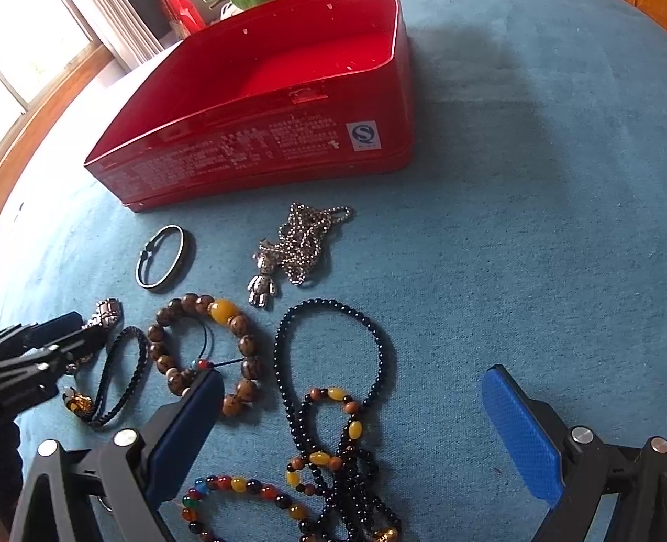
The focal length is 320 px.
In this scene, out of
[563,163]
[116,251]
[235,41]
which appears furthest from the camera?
[235,41]

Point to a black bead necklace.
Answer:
[333,391]

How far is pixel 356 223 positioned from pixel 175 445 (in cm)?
13.4

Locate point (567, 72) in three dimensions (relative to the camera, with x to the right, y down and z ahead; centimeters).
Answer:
(19.6, -17.3, 18.0)

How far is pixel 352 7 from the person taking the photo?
250mm

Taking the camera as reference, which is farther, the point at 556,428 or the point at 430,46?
the point at 430,46

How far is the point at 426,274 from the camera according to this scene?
0.146 meters

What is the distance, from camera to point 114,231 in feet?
0.808

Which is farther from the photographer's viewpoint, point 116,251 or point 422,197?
point 116,251

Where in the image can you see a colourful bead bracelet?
(247, 522)

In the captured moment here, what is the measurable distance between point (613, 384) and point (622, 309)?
0.037 m

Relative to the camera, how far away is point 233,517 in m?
0.120

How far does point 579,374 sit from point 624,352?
29 mm

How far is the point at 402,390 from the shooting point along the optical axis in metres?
0.128

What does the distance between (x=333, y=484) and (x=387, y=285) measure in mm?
96

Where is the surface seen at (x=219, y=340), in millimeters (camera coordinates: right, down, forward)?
(-62, 37, 164)

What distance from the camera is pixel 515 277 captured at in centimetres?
13.2

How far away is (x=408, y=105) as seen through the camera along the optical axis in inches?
6.54

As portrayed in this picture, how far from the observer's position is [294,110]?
145mm

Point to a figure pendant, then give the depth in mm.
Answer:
[301,244], 168 mm

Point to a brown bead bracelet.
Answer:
(206, 353)
